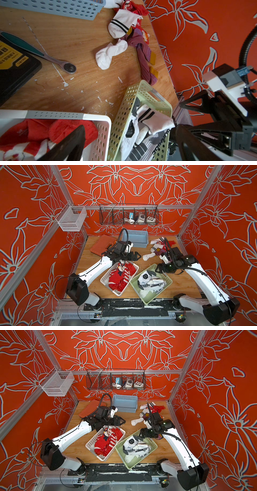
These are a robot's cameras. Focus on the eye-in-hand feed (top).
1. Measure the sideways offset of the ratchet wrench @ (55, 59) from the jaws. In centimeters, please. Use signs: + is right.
-19
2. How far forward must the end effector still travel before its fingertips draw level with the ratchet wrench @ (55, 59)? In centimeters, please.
16
